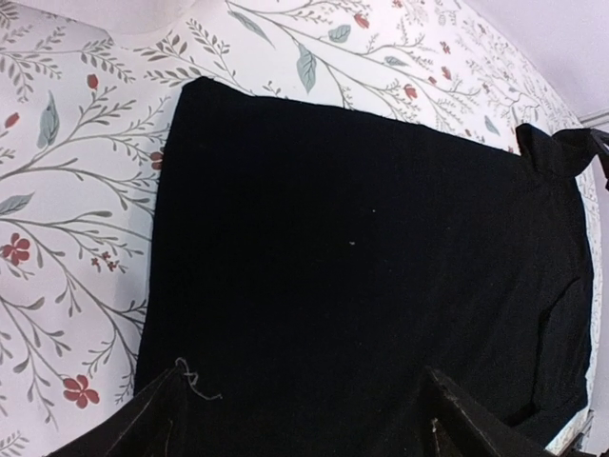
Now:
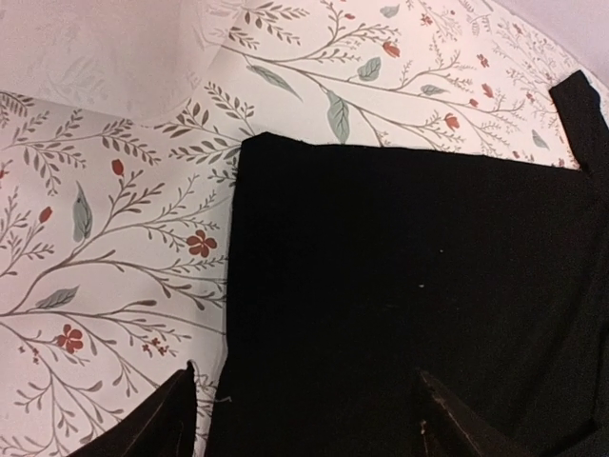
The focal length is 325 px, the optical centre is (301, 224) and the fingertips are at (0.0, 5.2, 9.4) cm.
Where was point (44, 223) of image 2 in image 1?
[9, 128]
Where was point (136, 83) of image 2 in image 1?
[125, 4]
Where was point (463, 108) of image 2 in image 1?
[422, 82]
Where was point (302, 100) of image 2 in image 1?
[275, 47]
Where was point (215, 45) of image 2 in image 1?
out of view
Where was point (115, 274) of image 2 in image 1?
[74, 182]
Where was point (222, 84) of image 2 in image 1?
[202, 22]
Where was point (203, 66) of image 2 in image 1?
[187, 3]
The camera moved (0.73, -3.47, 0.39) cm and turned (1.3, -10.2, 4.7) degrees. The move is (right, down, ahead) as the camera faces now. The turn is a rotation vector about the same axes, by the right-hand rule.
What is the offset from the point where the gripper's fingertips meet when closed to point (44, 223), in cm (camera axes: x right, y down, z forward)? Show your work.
Same point in image 1: (9, 128)
Lens distortion: too large to triangulate
Depth ≈ 13.9 cm
Right of the camera ≈ -14.1 cm
Down from the camera ≈ -0.1 cm
From the fingertips = (right, down, depth) - fingertips = (-14.1, -0.1, 13.9) - (0.0, 5.2, 9.4) = (-14.1, -5.3, 4.5) cm
If I closed now, would that point be between the fingertips? no
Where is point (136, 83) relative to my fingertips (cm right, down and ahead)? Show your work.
Same point in image 1: (125, 4)
Lens distortion: too large to triangulate
Depth ≈ 15.0 cm
Right of the camera ≈ -9.0 cm
Down from the camera ≈ -7.7 cm
From the fingertips = (right, down, depth) - fingertips = (-9.0, -7.7, 15.0) - (0.0, 5.2, 9.4) = (-9.0, -12.9, 5.6) cm
If I closed now, would that point be between the fingertips? no
